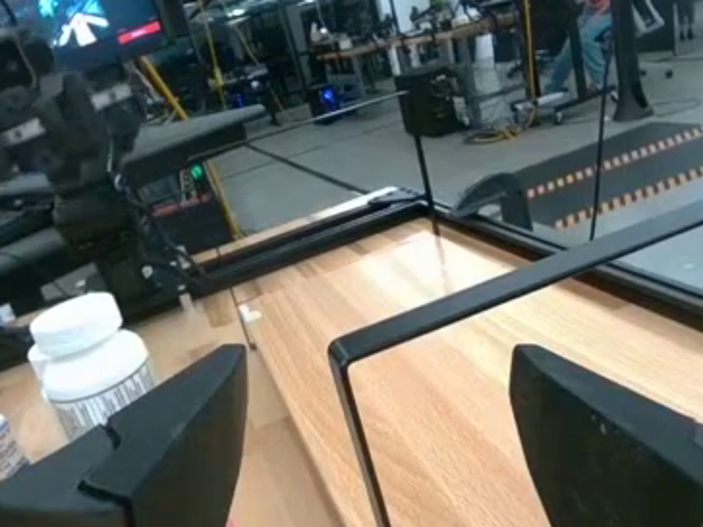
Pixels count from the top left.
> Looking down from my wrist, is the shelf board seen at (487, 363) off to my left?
no
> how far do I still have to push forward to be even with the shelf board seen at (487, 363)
23.8 centimetres
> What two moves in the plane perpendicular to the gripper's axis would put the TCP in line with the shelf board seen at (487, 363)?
8.5 centimetres to the right / 13.8 centimetres down
